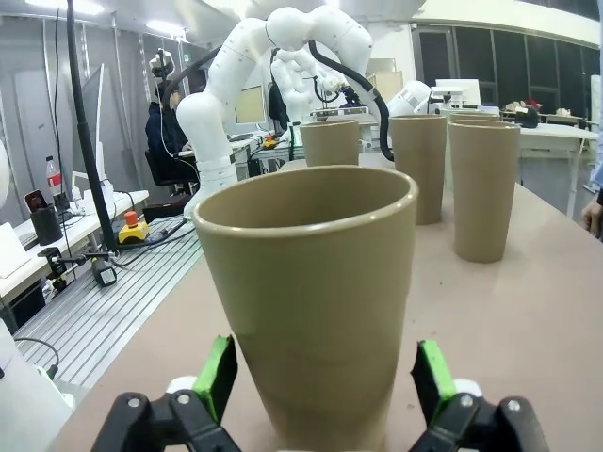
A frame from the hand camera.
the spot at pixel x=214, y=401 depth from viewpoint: 9.5 centimetres.
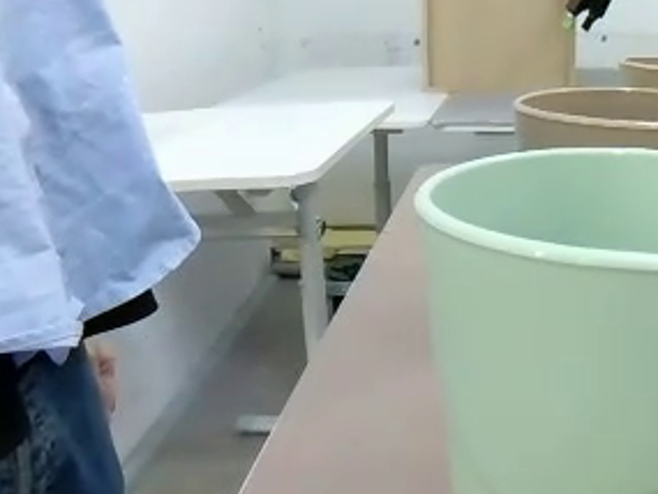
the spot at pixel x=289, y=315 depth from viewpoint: 305.3 centimetres.
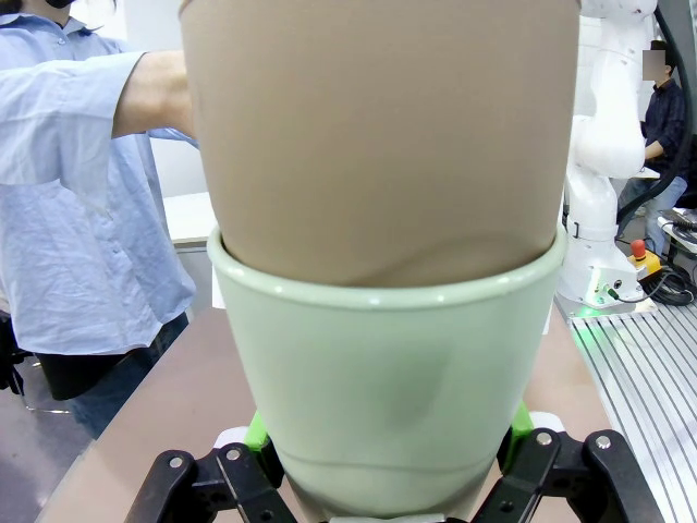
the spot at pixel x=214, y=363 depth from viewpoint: 53.7 centimetres.
